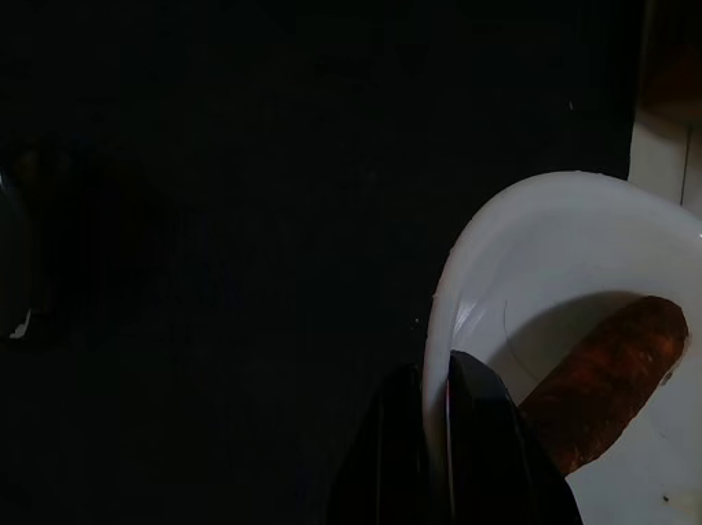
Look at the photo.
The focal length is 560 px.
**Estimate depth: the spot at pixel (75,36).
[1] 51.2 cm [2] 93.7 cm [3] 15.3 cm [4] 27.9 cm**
1

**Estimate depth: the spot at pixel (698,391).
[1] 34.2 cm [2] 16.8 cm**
2

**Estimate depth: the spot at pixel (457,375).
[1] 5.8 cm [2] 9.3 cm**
2

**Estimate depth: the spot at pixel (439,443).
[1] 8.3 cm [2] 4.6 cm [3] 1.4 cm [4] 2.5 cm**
1

